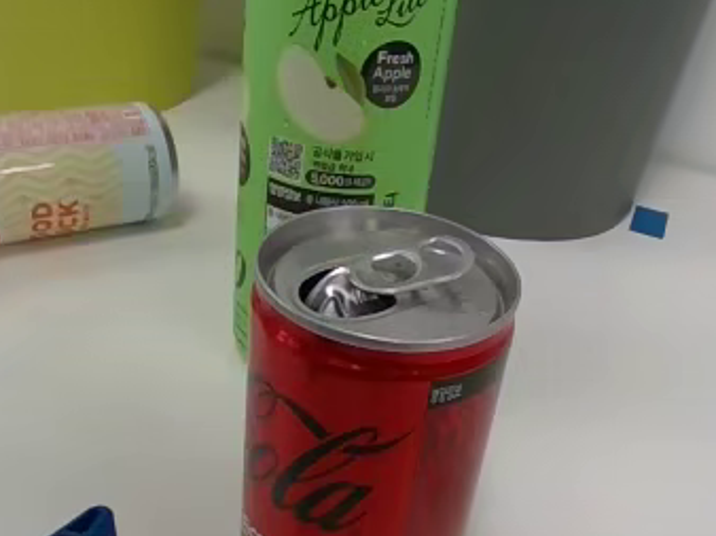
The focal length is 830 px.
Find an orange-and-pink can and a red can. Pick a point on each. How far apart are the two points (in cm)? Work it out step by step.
Orange-and-pink can: pixel (37, 179), depth ≈ 32.5 cm
Red can: pixel (369, 450), depth ≈ 15.2 cm
Gap across the image ≈ 15.9 cm
Depth gap = 32.5 − 15.2 = 17.3 cm
Straight-line distance = √(gap across the image² + depth gap²) = √(15.9² + 17.3²) = 23.5 cm
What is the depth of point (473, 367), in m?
0.15
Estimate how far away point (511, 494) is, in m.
0.26
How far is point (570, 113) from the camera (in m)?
0.38
